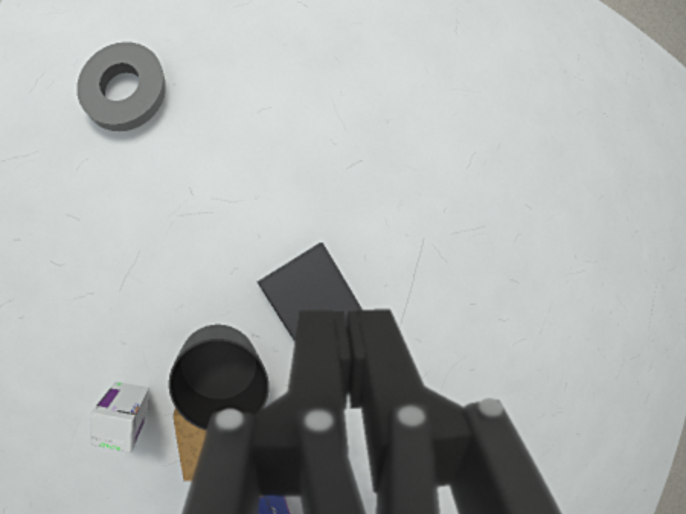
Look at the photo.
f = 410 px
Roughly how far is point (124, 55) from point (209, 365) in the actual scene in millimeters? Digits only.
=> 247
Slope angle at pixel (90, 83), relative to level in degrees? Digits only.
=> 1
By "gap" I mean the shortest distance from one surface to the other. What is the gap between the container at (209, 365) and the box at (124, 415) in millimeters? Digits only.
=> 27
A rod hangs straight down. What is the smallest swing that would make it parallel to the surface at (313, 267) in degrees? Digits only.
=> 90
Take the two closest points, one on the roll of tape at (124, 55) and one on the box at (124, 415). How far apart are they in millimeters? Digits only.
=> 194
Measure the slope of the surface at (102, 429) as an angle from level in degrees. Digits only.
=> 0
